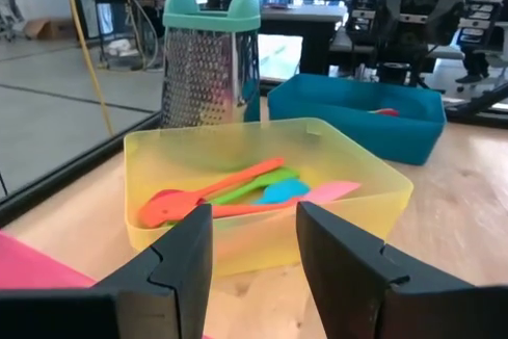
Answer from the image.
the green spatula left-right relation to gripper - Right
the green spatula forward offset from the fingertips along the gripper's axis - 30 cm
